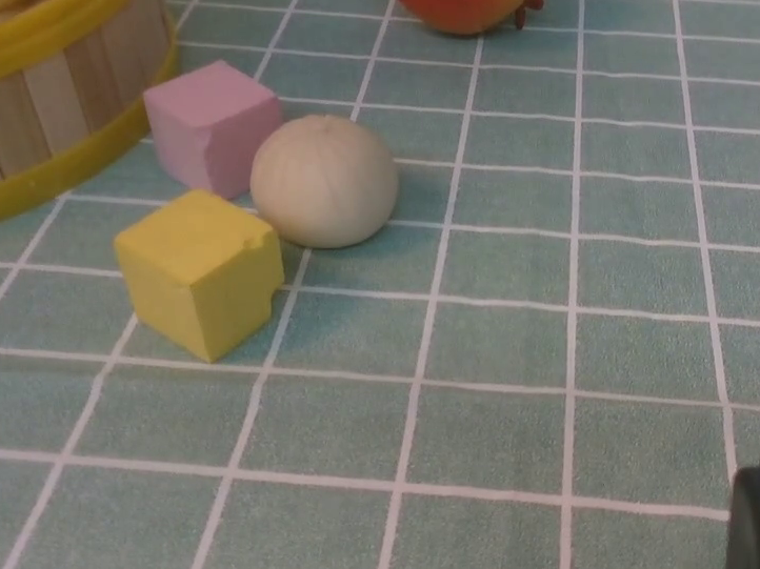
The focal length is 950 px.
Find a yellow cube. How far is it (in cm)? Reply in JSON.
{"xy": [200, 251], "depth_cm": 29.3}
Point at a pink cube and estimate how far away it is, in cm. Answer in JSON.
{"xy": [214, 113], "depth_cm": 35.0}
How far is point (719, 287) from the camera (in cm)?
34.2
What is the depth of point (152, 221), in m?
0.302
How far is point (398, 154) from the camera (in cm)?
39.6
